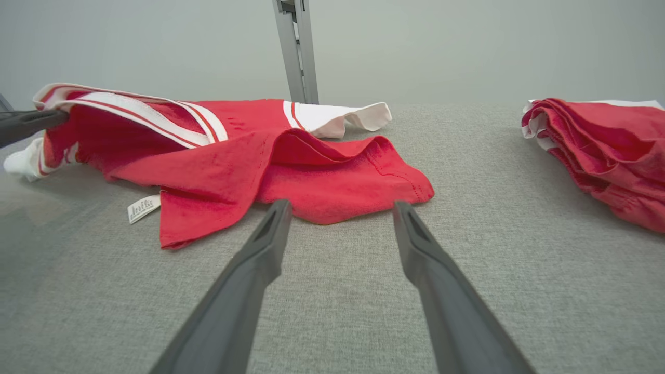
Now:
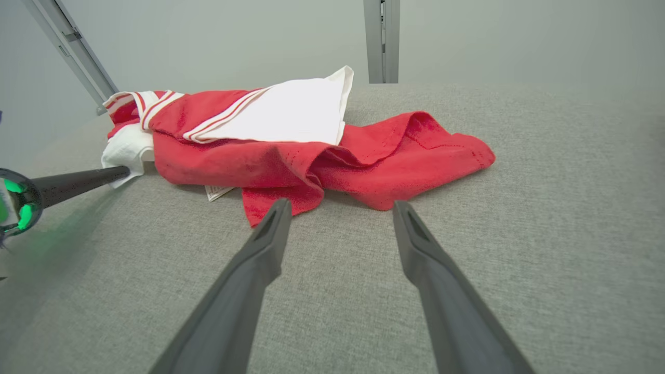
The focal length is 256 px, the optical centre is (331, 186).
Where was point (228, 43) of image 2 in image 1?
[145, 64]
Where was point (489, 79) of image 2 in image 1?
[395, 98]
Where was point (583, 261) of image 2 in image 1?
hidden
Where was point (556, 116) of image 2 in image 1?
[422, 131]
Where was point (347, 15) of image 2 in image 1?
[264, 41]
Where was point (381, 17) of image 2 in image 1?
[297, 41]
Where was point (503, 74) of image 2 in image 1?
[406, 94]
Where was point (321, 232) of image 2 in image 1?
[209, 248]
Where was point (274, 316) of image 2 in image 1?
[156, 330]
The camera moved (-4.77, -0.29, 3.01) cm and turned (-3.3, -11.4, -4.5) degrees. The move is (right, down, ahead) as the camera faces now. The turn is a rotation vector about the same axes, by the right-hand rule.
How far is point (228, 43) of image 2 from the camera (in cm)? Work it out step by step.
Same point in image 1: (145, 64)
Lens distortion: small
With the camera's turn undone = (145, 64) rotated by (3.3, 11.4, 4.5) degrees = (219, 49)
Shift in x = 219 - 228 = -9 px, too small to triangulate
Estimated depth: about 71.5 cm
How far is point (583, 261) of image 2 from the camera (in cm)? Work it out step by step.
Same point in image 1: hidden, so can't triangulate
Estimated depth: about 13.5 cm
